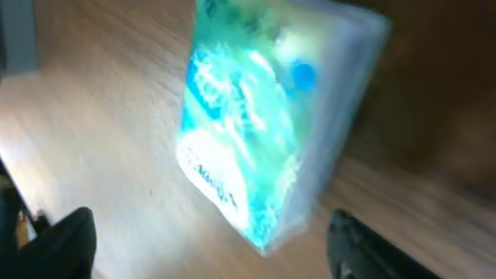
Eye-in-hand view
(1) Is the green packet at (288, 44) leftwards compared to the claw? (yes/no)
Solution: no
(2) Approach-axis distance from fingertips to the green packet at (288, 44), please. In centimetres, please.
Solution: 0.7 cm
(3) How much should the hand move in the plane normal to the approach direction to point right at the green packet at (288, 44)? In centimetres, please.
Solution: 1.9 cm to the right and 5.0 cm up
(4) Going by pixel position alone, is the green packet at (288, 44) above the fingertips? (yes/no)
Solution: yes
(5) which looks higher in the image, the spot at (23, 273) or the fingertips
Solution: the fingertips
